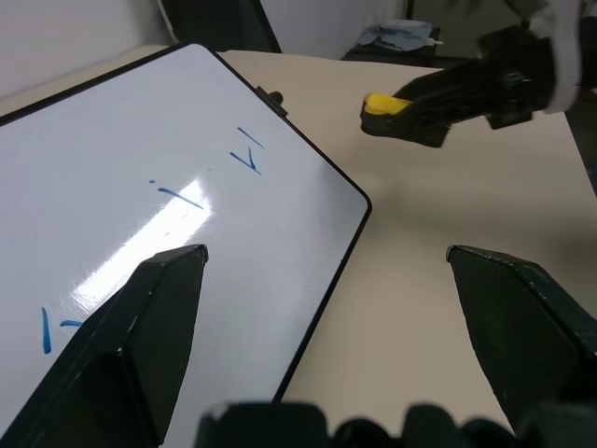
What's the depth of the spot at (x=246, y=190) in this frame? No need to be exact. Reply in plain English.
About 0.25 meters.

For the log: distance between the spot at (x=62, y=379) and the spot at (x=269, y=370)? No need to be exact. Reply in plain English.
0.15 meters

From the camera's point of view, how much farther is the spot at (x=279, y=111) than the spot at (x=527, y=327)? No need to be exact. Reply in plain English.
I'd say 0.23 meters.

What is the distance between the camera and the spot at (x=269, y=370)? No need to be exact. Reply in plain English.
About 0.20 meters.

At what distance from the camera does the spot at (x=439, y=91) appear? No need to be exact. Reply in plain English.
It's 0.26 meters away.

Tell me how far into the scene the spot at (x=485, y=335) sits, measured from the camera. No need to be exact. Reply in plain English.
Estimated at 0.08 meters.

